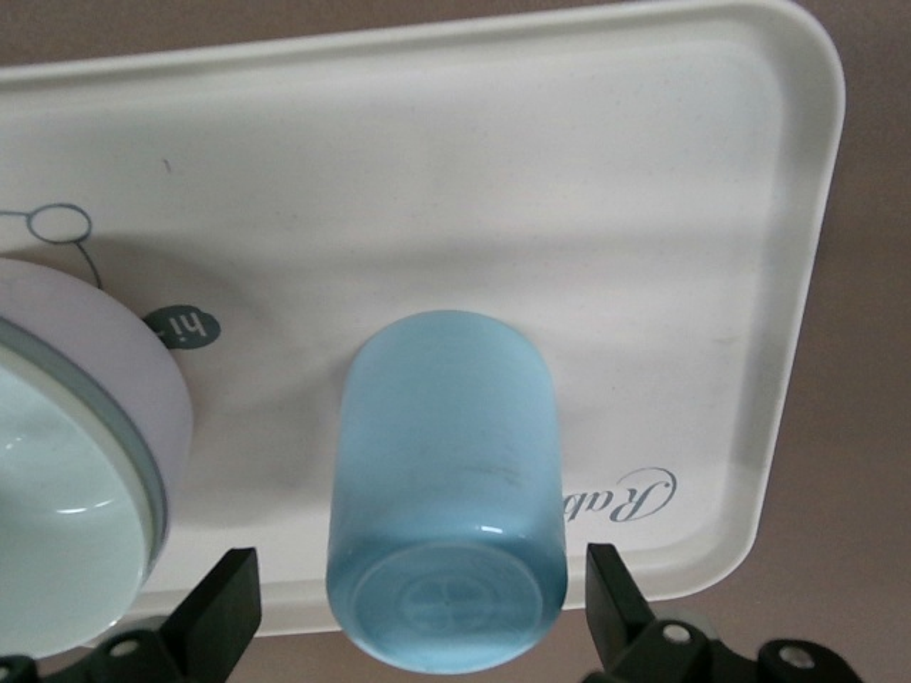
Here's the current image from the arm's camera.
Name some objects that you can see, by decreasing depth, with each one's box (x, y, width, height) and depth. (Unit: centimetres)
1. white rectangular tray: [0, 0, 844, 633]; 16.3 cm
2. white bowl: [0, 259, 192, 398]; 13.2 cm
3. blue plastic cup: [327, 312, 240, 361]; 11.4 cm

